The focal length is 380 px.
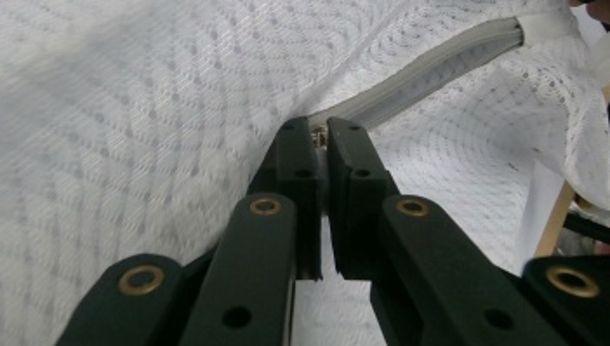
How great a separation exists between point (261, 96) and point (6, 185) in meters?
0.069

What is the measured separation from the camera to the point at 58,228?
83 millimetres

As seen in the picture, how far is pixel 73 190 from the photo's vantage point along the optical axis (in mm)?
87

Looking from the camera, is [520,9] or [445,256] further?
[520,9]

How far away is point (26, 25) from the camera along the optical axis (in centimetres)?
9.0

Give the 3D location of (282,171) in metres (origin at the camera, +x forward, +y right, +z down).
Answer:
(0.087, -0.005, 0.000)

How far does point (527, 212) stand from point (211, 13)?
16.9 cm

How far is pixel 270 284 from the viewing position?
0.058 metres

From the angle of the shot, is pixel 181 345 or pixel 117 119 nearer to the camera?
pixel 181 345

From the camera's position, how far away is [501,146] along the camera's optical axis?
164 mm

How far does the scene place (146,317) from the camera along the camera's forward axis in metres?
0.053

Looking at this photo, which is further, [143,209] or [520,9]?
[520,9]

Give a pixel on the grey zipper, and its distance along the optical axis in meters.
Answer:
(435, 70), 0.145 meters

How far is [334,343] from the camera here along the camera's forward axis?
110mm

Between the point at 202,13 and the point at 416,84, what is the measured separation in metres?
0.080

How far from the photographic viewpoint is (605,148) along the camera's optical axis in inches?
5.27

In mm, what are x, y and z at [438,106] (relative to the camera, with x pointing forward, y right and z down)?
(148, 52, -26)

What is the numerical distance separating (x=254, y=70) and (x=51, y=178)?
64 mm
